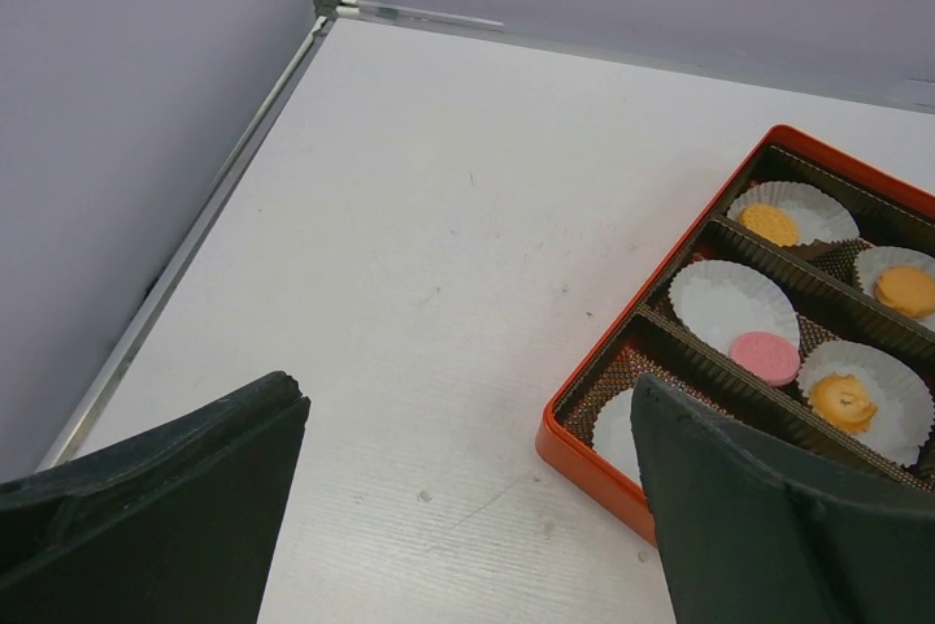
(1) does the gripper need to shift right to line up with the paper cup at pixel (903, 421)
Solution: yes
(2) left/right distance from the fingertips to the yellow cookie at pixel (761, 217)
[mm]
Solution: right by 225mm
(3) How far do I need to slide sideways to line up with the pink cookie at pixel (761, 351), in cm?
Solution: right by 19.7cm
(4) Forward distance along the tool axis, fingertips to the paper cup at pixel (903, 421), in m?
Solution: 0.101m
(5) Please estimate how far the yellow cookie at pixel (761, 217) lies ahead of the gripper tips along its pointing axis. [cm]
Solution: 26.5cm
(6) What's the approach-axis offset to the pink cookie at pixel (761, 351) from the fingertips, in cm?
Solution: 14.8cm
